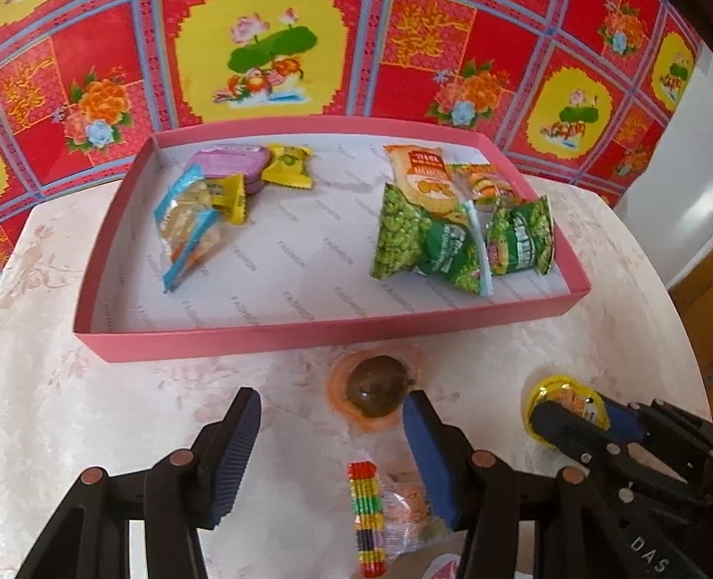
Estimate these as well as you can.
The z-distance from the camera to point (330, 123) is 0.22 m.
The vector from point (311, 88) to point (411, 198) has a length of 0.11 m.
From the lens, point (87, 117) is about 0.15 m away.
